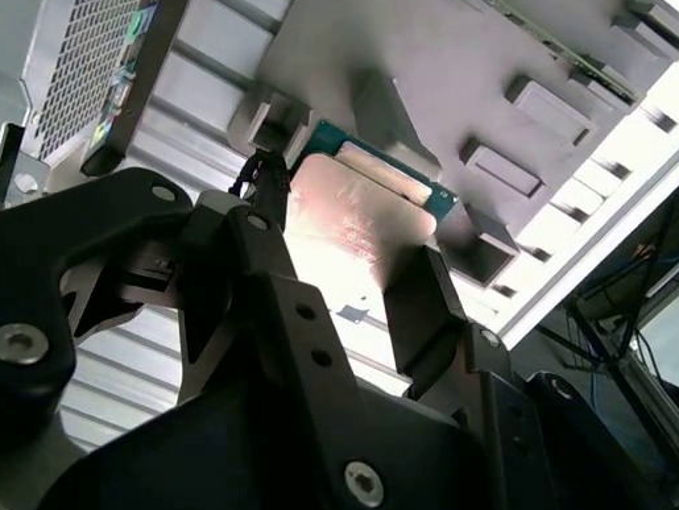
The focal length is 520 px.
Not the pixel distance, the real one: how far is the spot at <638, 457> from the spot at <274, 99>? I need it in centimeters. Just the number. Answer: 199.8
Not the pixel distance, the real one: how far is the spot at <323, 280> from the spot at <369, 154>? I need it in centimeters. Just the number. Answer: 4.0
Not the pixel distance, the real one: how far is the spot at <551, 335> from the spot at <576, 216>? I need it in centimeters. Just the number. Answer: 89.7
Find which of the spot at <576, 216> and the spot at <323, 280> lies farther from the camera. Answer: spot at <576, 216>
